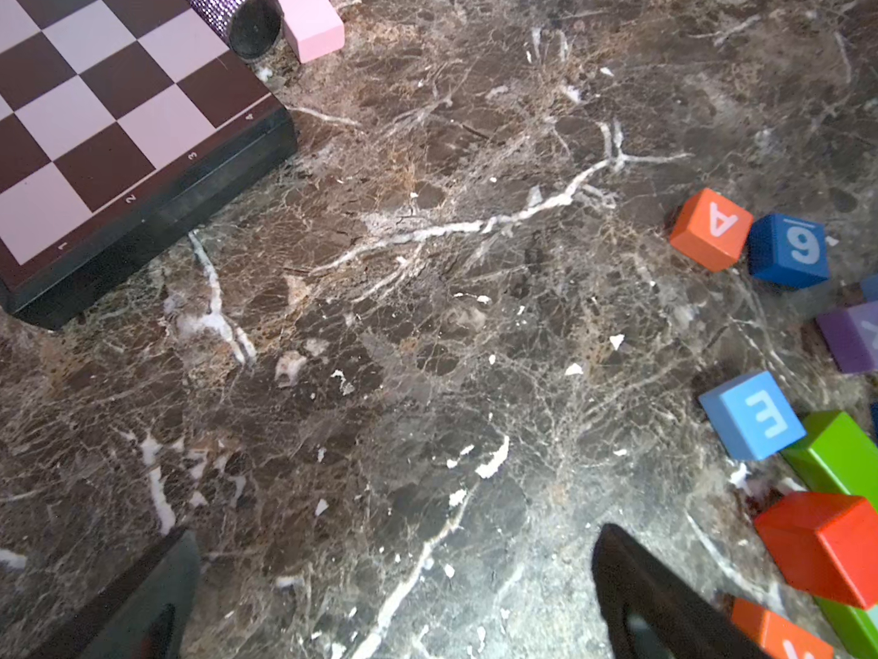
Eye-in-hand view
how much to nudge the hand left or right for the blue cube seen at (757, 426)
16.4 centimeters right
is the pink block more right than the gripper fingers
no
Teleop check — nudging the hand 4.3 centimeters forward, would it still be short of the blue cube seen at (757, 426)?
yes
